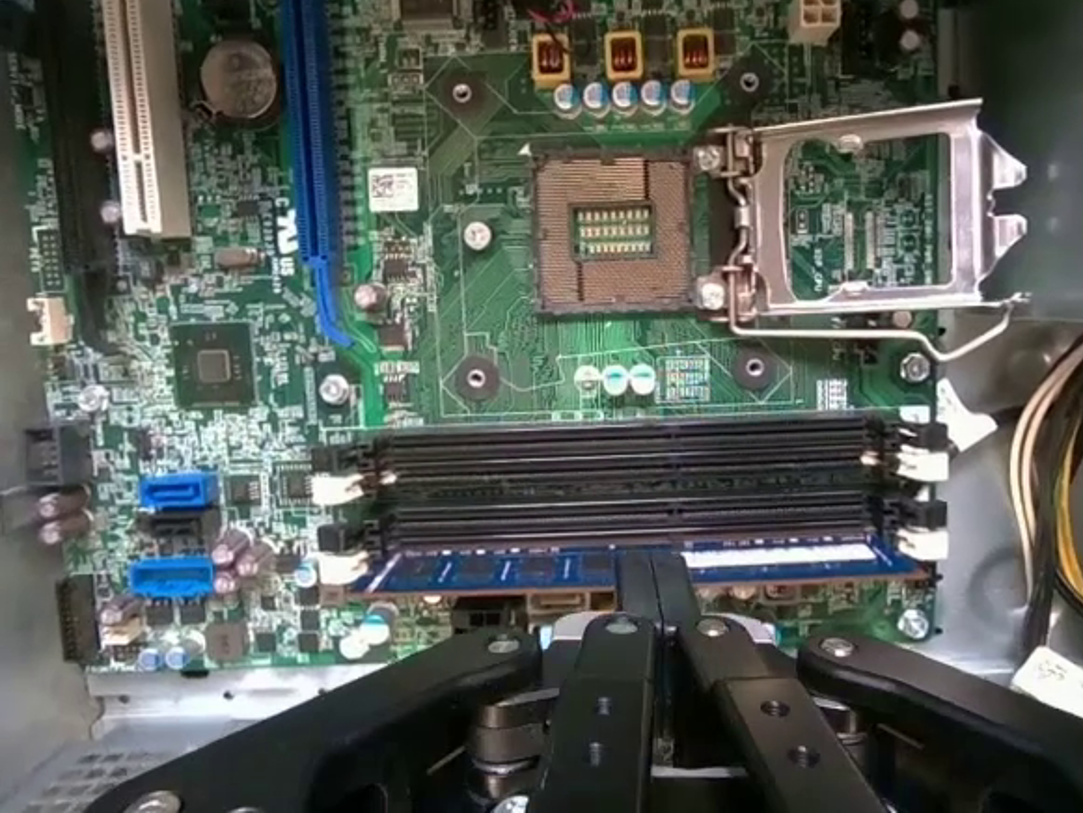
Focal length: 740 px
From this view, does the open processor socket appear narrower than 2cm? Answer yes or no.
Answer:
no
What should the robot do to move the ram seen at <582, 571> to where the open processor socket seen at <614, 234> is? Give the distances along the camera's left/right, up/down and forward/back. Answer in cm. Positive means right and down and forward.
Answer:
(0.8, -8.6, 1.0)
